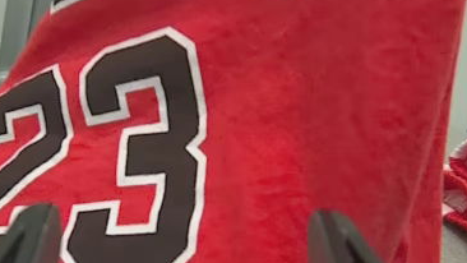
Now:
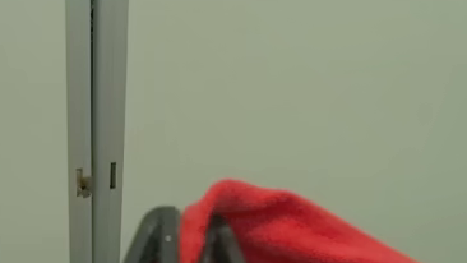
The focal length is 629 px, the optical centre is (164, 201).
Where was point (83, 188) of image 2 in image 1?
out of view
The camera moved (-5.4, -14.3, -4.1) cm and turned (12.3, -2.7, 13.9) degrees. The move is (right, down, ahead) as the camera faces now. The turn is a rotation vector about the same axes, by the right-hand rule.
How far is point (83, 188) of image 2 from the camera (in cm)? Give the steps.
Match in image 1: out of view, so can't triangulate
Depth ≈ 71.1 cm
